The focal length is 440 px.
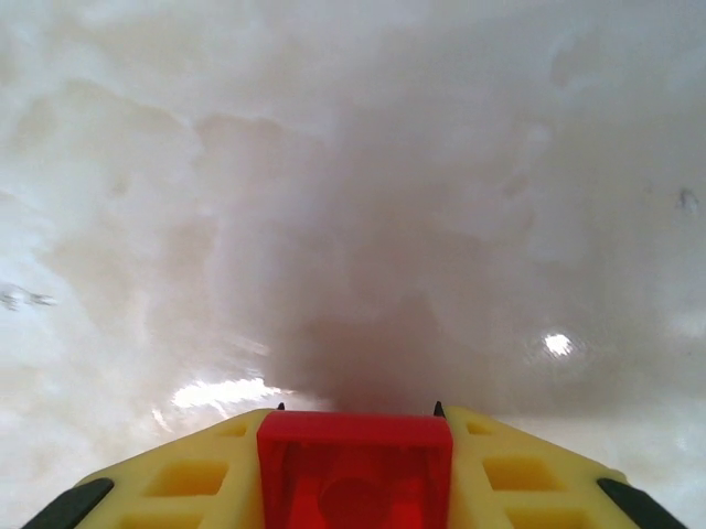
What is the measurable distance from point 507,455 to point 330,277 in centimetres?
5.0

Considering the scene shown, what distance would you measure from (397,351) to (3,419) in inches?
4.35

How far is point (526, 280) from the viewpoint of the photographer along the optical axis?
92 millimetres

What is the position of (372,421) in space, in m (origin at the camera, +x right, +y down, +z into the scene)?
(0.003, 0.026, 0.074)

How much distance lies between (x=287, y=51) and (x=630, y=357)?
0.10 m

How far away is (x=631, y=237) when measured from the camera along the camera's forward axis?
0.287 feet

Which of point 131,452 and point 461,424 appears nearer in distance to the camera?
point 461,424

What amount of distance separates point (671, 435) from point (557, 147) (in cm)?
7.1

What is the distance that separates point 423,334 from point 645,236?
1.96 inches

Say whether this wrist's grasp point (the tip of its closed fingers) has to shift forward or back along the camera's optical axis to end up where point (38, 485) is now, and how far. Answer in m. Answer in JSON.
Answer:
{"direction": "forward", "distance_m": 0.030}

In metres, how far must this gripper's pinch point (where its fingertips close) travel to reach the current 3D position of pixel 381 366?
0.02

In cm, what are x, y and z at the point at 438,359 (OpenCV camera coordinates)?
(2.0, 2.1, 9.9)

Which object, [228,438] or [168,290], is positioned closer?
[228,438]

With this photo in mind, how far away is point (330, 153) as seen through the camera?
0.09 m

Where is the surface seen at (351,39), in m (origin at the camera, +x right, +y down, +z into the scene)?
(0.000, -0.045, 0.084)

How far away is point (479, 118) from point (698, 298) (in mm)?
59

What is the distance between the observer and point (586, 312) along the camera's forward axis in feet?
0.30

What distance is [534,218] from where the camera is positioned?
89 mm

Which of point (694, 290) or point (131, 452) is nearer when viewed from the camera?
point (694, 290)

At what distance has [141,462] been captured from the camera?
6.8 cm

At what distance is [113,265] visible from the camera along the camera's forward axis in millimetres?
102

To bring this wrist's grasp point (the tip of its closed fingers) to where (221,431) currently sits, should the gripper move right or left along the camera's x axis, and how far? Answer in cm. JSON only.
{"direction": "left", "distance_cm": 2.5}

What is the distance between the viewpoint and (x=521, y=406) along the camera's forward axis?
0.329ft

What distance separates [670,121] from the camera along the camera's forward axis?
3.20 inches

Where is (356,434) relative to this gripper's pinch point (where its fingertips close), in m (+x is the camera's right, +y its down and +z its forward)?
(0.000, -0.008, -0.021)
